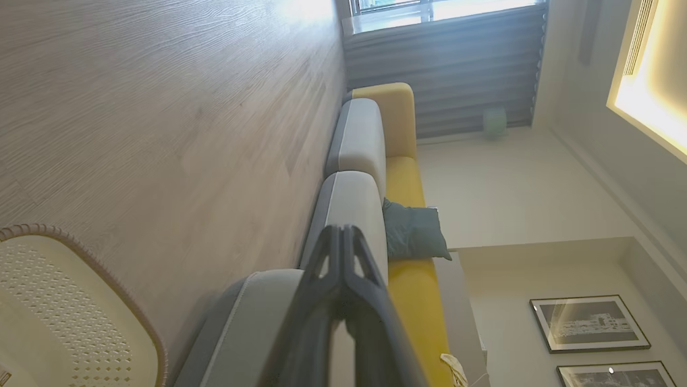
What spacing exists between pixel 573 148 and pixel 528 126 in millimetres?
642

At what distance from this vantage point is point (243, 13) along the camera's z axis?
3.758 feet

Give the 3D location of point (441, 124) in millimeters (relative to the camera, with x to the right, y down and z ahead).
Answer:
(1124, -791, 3794)

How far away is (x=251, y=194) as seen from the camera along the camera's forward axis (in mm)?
1089

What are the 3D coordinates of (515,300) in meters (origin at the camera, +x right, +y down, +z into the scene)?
(1.268, 0.789, 2.395)

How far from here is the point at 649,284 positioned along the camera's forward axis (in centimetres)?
220.8

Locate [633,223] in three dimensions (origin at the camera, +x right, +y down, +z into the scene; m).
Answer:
(2.212, 0.233, 2.422)

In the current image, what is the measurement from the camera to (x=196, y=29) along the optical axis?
0.860 m

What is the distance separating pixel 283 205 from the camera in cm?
134.2

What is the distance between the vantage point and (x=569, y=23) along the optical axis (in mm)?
3073

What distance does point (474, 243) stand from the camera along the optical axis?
2.517m

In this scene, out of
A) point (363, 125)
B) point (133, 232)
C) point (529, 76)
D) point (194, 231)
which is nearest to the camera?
point (133, 232)

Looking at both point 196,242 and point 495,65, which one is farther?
point 495,65

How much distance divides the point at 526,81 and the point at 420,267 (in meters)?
2.667

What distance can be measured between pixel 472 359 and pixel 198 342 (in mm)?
1587

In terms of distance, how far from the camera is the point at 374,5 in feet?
10.803

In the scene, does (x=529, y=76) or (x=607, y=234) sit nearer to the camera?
(x=607, y=234)

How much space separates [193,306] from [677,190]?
3.068m

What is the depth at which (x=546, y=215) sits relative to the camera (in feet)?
8.655

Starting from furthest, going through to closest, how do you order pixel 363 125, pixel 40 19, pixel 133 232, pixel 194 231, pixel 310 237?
pixel 363 125, pixel 310 237, pixel 194 231, pixel 133 232, pixel 40 19

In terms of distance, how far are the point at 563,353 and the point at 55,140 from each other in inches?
104.70

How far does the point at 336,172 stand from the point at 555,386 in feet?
6.021

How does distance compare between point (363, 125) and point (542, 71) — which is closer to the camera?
point (363, 125)
